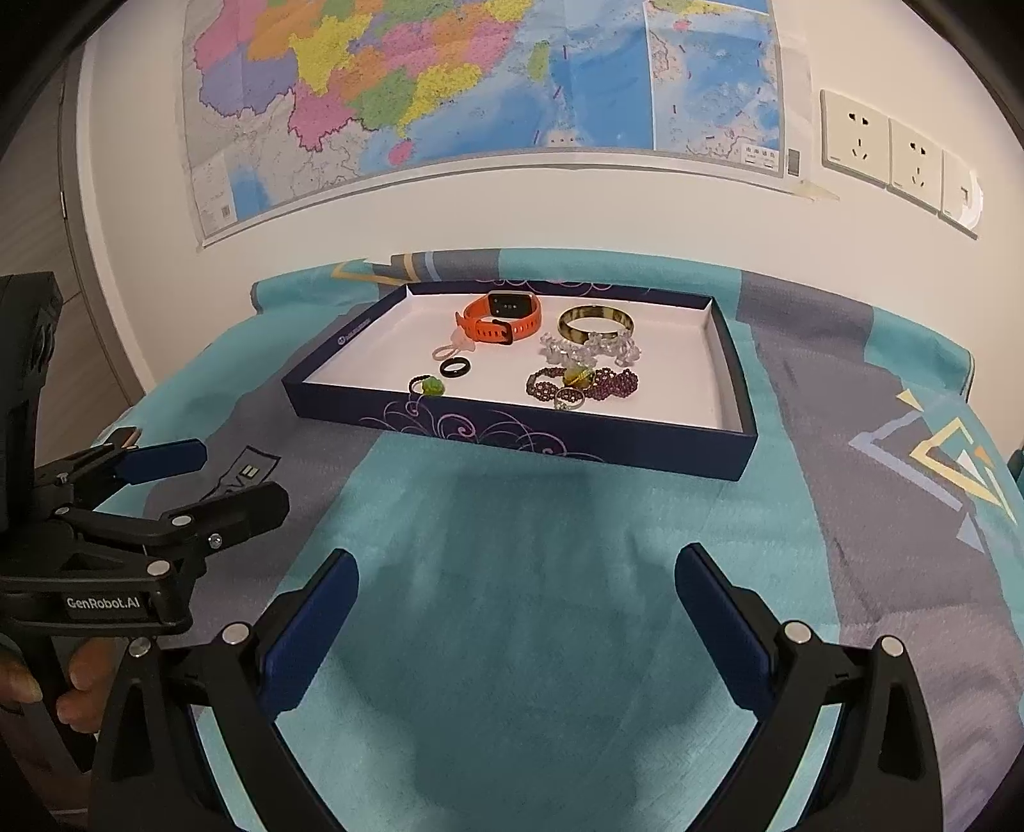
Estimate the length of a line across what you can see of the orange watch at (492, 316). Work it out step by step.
Physical span ≈ 7.1 cm
Edges: (455, 316), (541, 318)
Span in the image = √((541 - 455)² + (318 - 316)²) = 86 px
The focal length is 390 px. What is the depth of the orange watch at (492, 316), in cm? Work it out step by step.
Distance from the camera = focal length × physical span / span in the image = 390 × 7.1 / 86 = 32.2 cm
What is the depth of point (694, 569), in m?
0.098
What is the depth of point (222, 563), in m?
0.163
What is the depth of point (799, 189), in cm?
24.9
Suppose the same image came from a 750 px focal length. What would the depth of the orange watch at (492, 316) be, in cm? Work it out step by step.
Distance from the camera = focal length × physical span / span in the image = 750 × 7.1 / 86 = 61.9 cm
